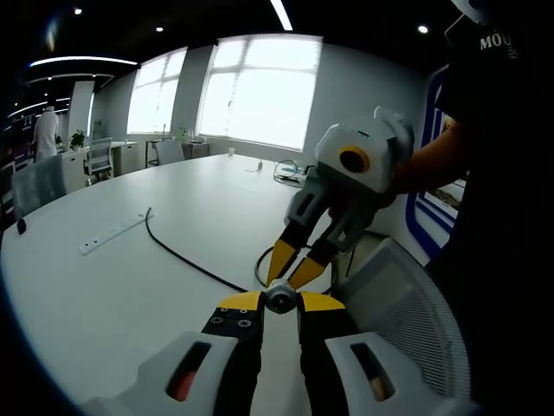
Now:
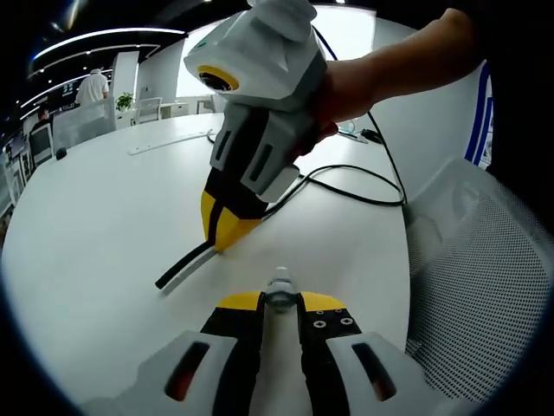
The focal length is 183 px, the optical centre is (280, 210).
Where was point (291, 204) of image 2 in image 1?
hidden
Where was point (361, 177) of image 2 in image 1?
hidden
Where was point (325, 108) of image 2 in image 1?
moved
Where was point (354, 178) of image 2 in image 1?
hidden
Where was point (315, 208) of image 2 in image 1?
hidden
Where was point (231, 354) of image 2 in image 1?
on the gripper
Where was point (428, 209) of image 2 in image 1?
[354, 295]
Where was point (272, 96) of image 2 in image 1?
moved
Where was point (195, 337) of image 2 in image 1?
on the gripper
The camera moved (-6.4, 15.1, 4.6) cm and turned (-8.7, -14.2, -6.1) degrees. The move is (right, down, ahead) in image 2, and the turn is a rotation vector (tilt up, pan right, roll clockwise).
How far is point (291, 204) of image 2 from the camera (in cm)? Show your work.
Same point in image 1: hidden, so can't triangulate
Depth by eye ≈ 24.4 cm
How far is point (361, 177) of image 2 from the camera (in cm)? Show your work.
Same point in image 1: hidden, so can't triangulate
Depth by eye ≈ 40.4 cm
